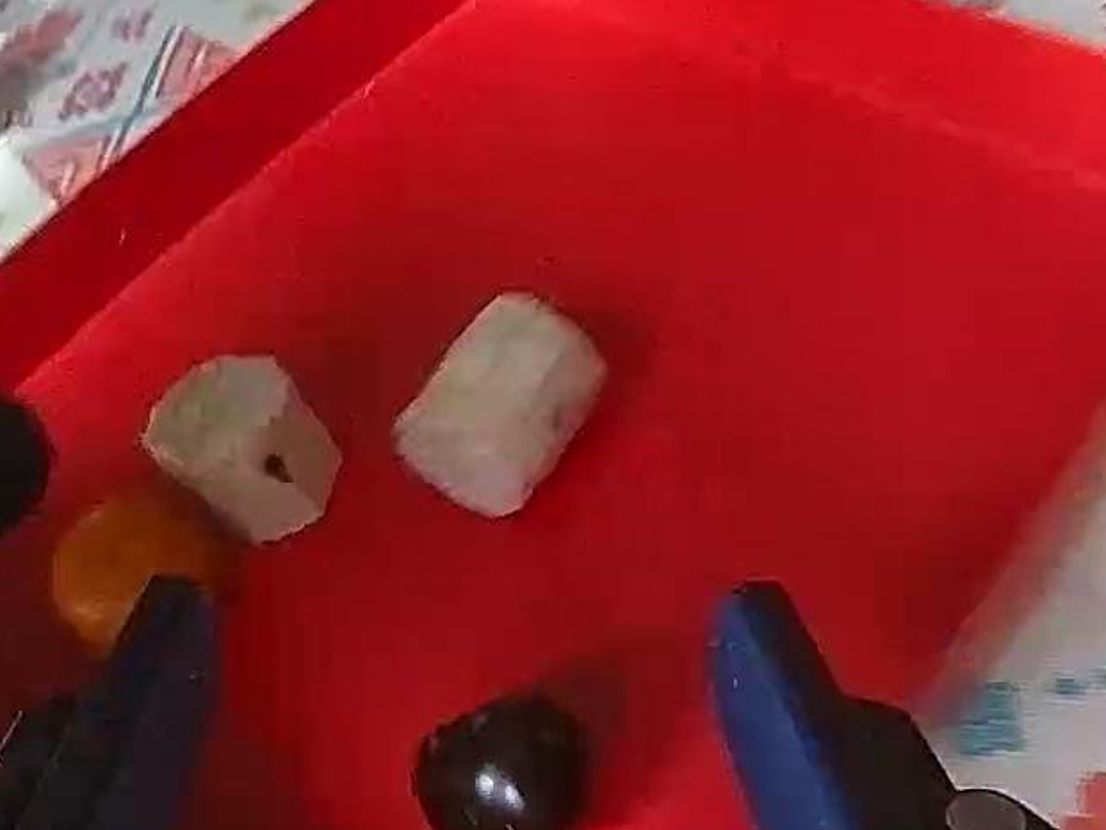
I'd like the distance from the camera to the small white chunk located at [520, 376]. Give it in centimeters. 18.7
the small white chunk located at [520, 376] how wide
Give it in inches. 1.0
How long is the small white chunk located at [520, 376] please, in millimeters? 37
